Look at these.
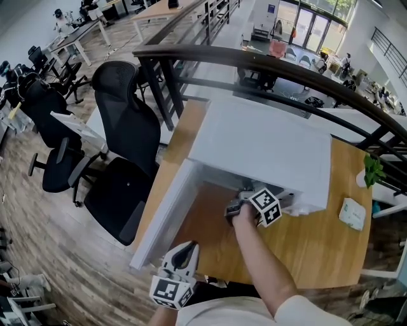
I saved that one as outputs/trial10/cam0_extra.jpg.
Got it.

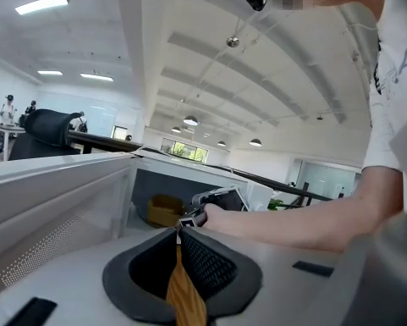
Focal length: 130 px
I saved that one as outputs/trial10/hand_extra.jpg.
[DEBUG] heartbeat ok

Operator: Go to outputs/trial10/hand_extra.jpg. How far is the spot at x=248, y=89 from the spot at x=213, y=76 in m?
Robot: 1.24 m
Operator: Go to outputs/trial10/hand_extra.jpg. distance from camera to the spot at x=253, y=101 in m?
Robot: 4.71 m
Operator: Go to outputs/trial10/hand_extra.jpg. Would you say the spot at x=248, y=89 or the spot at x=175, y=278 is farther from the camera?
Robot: the spot at x=248, y=89
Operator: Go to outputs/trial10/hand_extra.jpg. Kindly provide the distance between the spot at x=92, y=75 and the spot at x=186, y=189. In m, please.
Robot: 5.01 m
